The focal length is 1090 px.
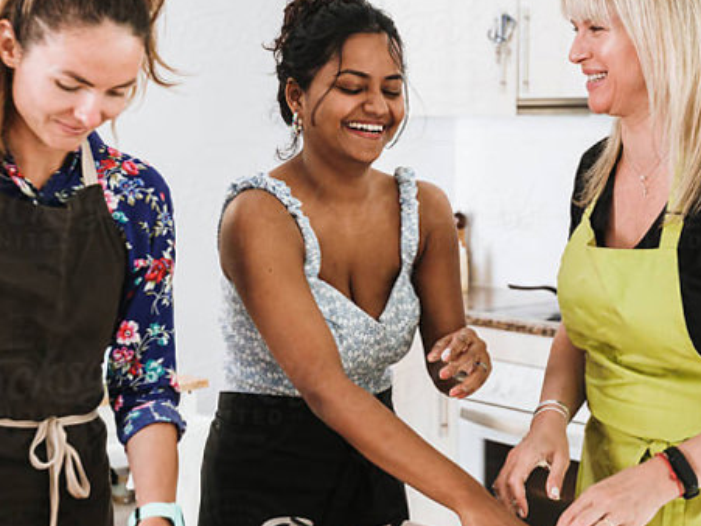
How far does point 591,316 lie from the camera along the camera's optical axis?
1373 millimetres

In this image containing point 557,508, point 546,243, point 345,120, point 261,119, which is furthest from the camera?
point 261,119

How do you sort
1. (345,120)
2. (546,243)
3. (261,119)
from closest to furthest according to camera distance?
(345,120) < (546,243) < (261,119)

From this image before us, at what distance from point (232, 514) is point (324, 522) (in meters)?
0.13

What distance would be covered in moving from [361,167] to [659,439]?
20.3 inches

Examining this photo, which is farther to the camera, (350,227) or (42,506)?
(350,227)

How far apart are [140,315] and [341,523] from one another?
1.54 ft

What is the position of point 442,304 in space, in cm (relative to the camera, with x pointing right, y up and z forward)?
(13, -6, 155)

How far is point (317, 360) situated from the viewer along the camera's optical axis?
1331 millimetres

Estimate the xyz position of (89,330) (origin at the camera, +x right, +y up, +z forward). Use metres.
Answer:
(-0.28, -0.07, 1.16)

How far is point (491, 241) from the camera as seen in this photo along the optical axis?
138 inches

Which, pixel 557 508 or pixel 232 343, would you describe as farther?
pixel 557 508

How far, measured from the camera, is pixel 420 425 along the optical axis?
2.95 metres

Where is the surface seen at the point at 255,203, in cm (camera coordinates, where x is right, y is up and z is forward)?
(-12, 8, 143)

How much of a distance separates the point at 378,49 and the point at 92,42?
50 cm

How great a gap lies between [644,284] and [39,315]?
0.69m

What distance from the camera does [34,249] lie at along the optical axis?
1134mm

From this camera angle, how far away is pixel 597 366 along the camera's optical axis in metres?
1.41

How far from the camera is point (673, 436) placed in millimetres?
1303

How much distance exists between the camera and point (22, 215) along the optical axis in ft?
3.72

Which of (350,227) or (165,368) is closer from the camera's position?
(165,368)

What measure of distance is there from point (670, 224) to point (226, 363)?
2.07 ft

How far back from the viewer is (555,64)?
304 centimetres
